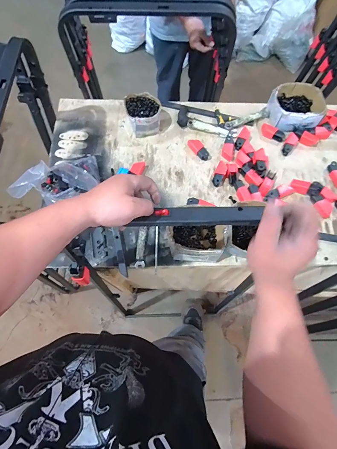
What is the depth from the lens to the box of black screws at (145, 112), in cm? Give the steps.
Opposite edges: (143, 92), (143, 137)
Real size across the line of sight ≈ 15.2 cm
Apparent size = 137 − 92 = 45 px
Focal length ≈ 250 px
Distance = focal length × real size / apparent size = 250 × 15.2 / 45 = 84.4 cm
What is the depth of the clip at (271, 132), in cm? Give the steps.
Opposite edges: (260, 127), (285, 139)
Real size across the line of sight ≈ 9.4 cm
Apparent size = √((285 − 260)² + (139 − 127)²) = 28 px
Distance = focal length × real size / apparent size = 250 × 9.4 / 28 = 83.9 cm
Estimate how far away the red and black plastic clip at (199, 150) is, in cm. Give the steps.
Opposite edges: (190, 139), (207, 160)
Real size across the line of sight ≈ 9.0 cm
Apparent size = √((207 − 190)² + (160 − 139)²) = 27 px
Distance = focal length × real size / apparent size = 250 × 9.0 / 27 = 83.3 cm
